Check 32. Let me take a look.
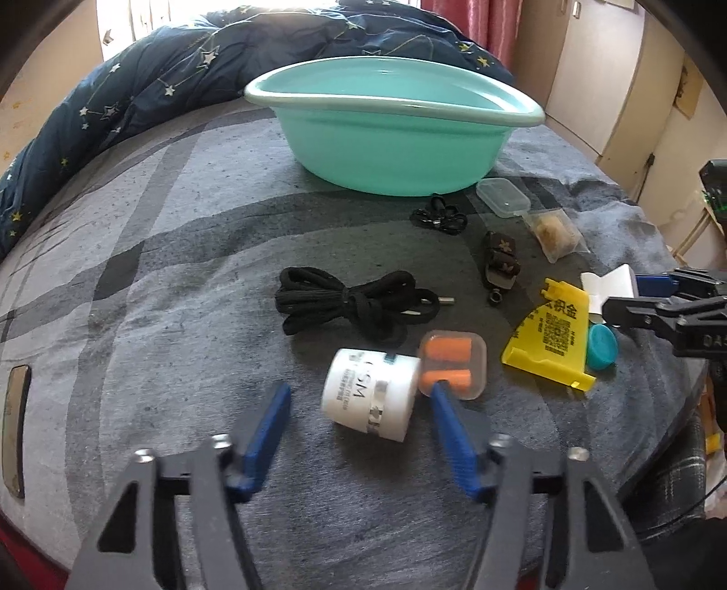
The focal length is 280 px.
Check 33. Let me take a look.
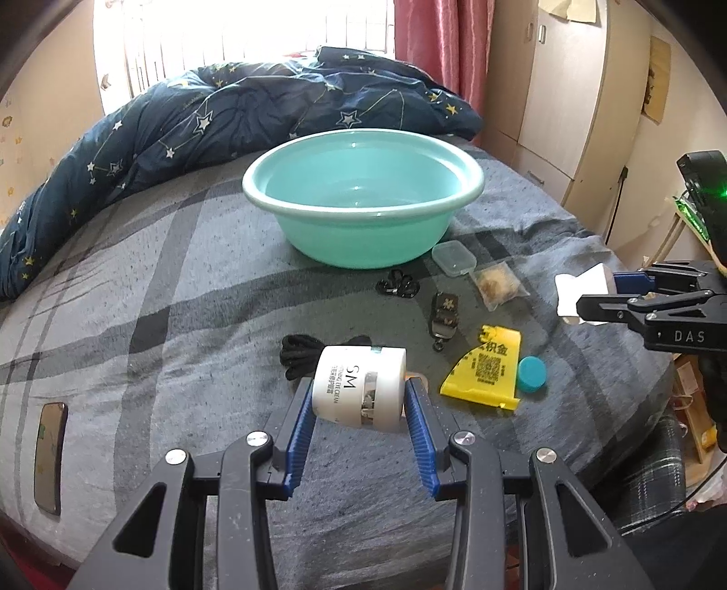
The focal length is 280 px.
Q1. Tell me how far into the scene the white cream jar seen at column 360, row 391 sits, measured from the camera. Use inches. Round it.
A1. 4 inches

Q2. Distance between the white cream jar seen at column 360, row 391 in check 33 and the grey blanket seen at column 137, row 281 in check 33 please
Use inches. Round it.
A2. 15 inches

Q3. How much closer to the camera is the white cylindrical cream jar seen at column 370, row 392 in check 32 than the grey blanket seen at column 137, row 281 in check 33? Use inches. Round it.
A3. 8 inches

